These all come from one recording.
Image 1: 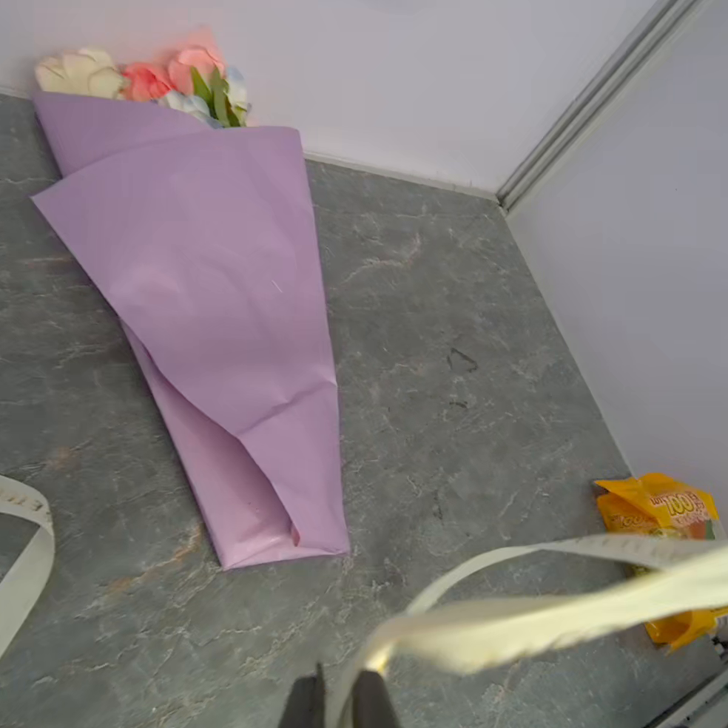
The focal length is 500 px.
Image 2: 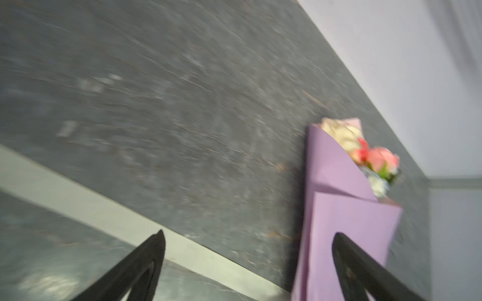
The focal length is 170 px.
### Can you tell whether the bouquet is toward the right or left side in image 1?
Left.

